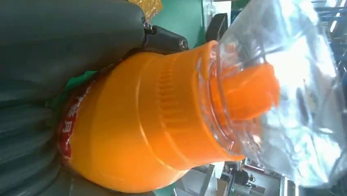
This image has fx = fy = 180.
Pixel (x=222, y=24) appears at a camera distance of eighty-seven centimetres.
